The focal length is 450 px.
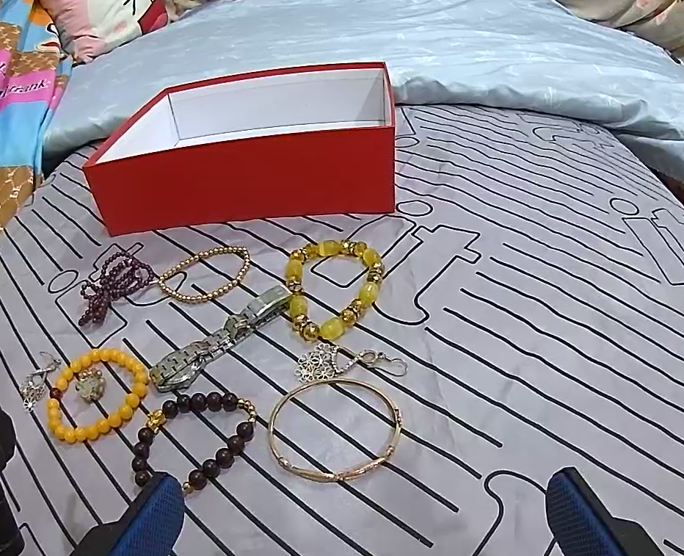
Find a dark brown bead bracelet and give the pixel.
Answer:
[192, 437]

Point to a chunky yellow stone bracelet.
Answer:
(335, 294)

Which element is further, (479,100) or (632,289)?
(479,100)

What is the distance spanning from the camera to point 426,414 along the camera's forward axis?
202 millimetres

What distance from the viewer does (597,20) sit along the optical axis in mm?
969

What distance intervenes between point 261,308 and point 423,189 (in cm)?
16.7

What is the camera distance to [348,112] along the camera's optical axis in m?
0.452

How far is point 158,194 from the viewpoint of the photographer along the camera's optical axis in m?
0.314

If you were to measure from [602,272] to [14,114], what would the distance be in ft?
2.368

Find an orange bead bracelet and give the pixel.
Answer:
(97, 393)

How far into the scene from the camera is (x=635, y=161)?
404mm

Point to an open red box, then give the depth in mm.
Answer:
(252, 172), 303 mm

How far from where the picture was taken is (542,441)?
0.185m

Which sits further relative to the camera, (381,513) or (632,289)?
(632,289)

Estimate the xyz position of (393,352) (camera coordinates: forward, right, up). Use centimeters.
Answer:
(23.2, 2.7, -3.8)

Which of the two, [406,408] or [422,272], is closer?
[406,408]

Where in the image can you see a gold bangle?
[335, 435]

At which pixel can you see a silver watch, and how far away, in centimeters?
(214, 345), 24.0 centimeters

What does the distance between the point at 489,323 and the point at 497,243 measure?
7.3cm

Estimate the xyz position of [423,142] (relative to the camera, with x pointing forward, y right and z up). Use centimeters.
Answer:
(41.0, 7.4, 12.8)

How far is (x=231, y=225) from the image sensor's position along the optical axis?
0.328m

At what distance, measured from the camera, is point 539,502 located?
0.162 meters

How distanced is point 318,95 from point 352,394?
334mm
